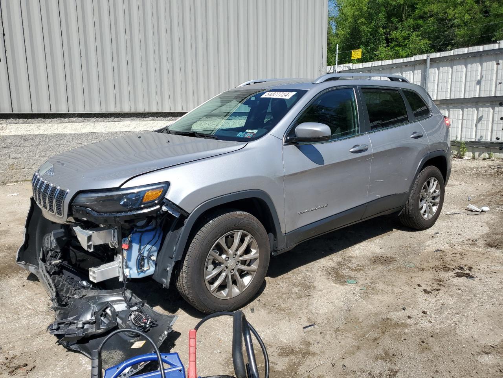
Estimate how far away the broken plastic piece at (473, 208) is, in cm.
647.7
